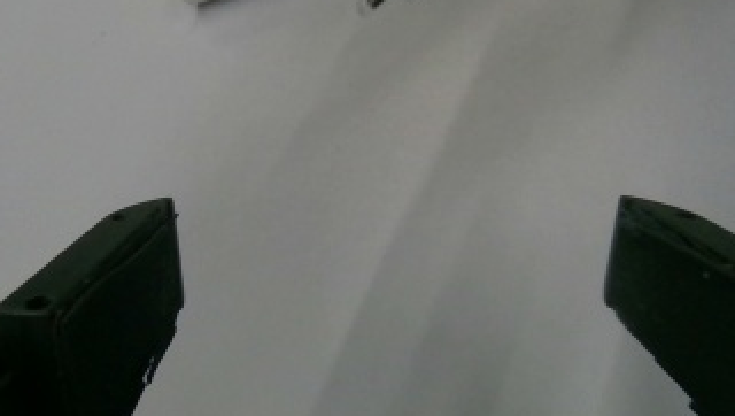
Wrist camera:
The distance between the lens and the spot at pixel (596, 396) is 0.13 m.
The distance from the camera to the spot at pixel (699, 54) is 0.16 m.
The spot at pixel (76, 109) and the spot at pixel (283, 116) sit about 0.11 m from each other.
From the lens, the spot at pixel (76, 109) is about 0.23 m away.
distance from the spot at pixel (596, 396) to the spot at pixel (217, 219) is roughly 0.13 m
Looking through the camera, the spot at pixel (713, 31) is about 0.16 m away.
